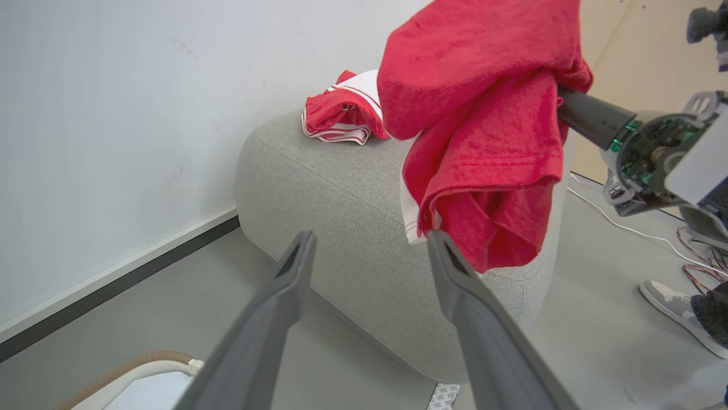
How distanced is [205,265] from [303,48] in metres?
0.56

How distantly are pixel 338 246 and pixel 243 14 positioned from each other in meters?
0.47

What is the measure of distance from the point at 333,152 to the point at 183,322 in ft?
1.46

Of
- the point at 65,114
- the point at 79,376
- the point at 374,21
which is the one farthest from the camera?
the point at 374,21

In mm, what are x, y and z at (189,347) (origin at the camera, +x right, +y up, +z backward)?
(-326, -241, -506)

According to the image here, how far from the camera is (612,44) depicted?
0.95m

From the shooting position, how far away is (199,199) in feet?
2.03

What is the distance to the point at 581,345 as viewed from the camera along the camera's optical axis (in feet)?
2.13

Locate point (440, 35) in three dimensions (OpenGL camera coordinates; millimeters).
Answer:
(51, 122, -183)

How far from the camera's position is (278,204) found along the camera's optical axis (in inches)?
18.44

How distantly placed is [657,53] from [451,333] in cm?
127.0

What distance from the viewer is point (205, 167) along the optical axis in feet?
1.94

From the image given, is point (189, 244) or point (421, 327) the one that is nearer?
point (421, 327)

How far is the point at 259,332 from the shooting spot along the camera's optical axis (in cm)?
6.6

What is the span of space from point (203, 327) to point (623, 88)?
1553 mm

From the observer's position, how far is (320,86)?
0.76m

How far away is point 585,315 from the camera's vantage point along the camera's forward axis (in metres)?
0.72

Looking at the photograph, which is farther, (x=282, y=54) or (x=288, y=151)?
(x=282, y=54)

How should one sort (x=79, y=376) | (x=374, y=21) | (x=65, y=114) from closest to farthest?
(x=65, y=114), (x=79, y=376), (x=374, y=21)

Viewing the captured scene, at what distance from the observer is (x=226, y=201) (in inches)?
26.95

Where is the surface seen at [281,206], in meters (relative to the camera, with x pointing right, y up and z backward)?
(-0.140, 0.019, -0.467)

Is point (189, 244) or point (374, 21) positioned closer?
point (189, 244)

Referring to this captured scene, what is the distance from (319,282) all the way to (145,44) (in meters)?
0.47
